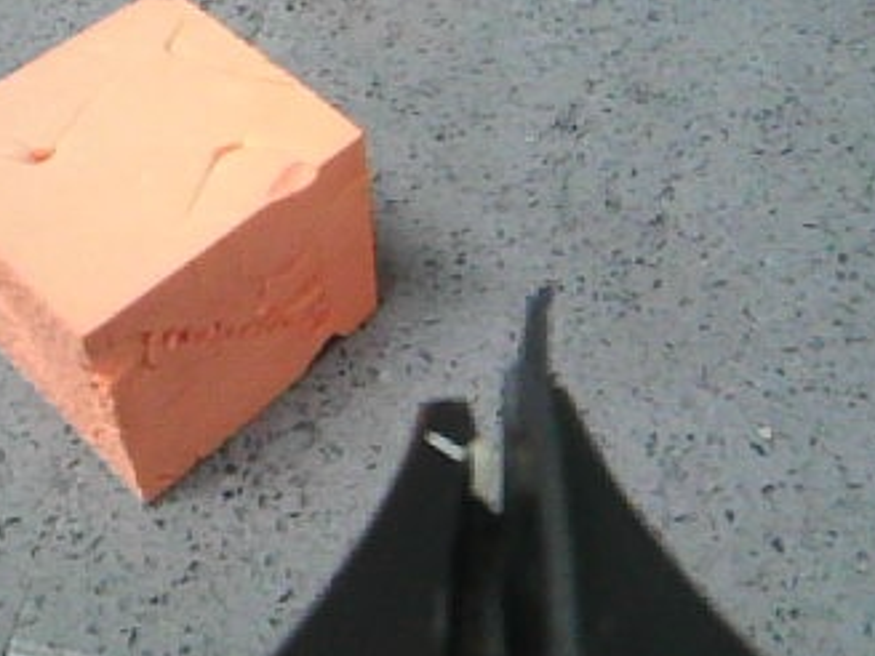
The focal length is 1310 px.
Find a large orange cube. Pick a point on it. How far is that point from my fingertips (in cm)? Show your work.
Where the fingertips would meet: pixel (508, 497), depth: about 11.7 cm
Large orange cube: pixel (142, 206), depth: about 23.1 cm
Ahead = object depth - fingertip depth = 23.1 - 11.7 = 11.4 cm
Right of the fingertips: about -6.1 cm
Down from the fingertips: about -2.0 cm
Straight-line distance = sqrt(ahead^2 + right^2 + down^2) = sqrt(11.4^2 + (-6.1)^2 + (-2.0)^2) = 13.1 cm
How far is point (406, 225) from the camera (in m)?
0.30
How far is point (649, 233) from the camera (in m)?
0.30
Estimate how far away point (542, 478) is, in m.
0.10
